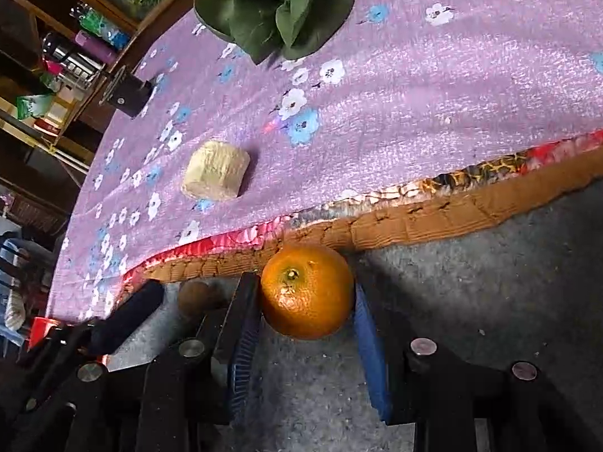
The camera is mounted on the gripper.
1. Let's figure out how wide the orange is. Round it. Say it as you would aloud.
Three centimetres.
